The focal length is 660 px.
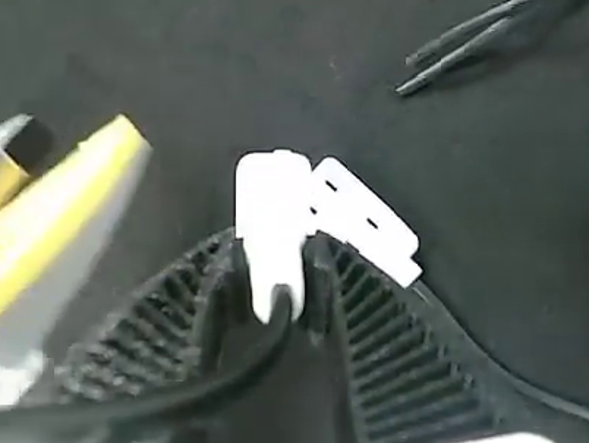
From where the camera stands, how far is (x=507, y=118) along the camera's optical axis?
0.874 feet

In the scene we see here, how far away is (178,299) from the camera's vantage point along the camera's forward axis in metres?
0.11

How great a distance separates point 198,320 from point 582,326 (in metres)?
0.19

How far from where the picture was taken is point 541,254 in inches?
10.19

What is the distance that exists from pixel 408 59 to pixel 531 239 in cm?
9.0

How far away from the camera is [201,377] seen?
0.312 feet

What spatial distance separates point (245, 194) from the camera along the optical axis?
0.14 meters

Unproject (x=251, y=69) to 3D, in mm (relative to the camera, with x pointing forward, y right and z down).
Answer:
(296, -20, -68)

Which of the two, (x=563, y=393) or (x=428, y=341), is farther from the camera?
(x=563, y=393)

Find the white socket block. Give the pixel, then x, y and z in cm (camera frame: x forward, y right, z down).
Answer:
(364, 213), at (25.6, 2.7, -0.3)

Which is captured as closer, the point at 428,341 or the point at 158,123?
the point at 428,341

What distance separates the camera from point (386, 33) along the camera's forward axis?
0.28m

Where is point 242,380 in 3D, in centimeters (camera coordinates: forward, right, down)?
(9.9, -0.7, 2.3)

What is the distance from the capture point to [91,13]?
319 millimetres

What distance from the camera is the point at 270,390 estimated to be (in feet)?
0.92

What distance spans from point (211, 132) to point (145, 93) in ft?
0.13

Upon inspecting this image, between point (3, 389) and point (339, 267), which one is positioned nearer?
point (339, 267)

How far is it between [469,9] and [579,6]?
1.73 inches
